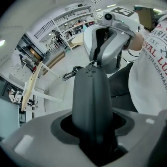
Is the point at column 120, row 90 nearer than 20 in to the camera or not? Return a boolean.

true

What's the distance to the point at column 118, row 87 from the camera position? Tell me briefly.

Depth: 11.3 in.

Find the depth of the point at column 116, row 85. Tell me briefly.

Depth: 11.8 in.

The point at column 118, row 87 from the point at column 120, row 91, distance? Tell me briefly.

Estimated: 1.3 in.

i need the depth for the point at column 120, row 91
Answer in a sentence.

I'd estimate 10.8 in.

